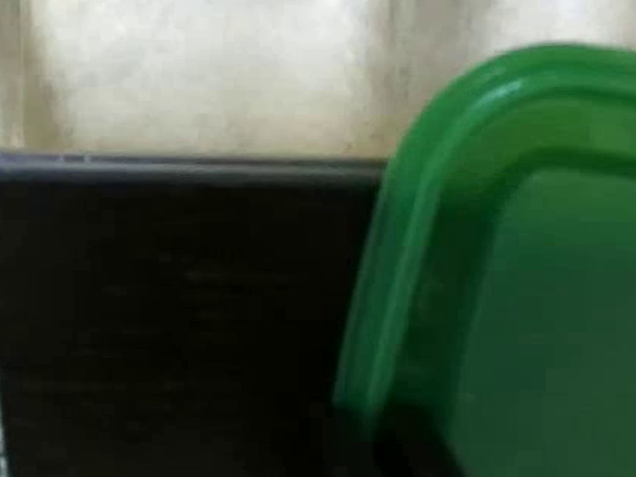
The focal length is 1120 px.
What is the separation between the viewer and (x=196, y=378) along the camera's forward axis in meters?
0.16

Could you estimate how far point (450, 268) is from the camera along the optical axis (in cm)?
16.7

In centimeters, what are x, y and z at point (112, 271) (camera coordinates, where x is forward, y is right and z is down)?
(16.0, -3.0, 0.5)

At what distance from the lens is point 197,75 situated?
884mm

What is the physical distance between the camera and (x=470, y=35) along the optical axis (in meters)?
0.92

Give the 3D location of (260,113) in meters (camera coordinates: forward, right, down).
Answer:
(0.897, -0.047, -0.097)

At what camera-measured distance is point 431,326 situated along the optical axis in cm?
16.8

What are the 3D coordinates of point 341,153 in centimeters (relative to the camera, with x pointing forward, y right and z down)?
(91.4, 1.6, -6.6)

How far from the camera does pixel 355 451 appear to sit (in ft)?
0.49

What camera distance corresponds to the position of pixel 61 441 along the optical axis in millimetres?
162

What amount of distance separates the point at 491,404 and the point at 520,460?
0.01m

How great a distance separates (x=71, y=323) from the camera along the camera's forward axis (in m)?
0.16

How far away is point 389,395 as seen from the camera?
0.17 meters

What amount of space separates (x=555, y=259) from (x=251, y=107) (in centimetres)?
73.8
